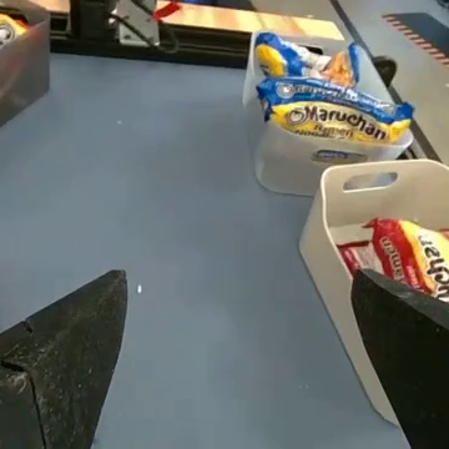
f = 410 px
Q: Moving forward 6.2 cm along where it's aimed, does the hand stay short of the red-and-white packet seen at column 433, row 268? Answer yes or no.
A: yes
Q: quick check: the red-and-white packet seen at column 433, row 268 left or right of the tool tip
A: right
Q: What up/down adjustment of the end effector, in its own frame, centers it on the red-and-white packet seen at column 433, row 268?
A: 6.7 cm down
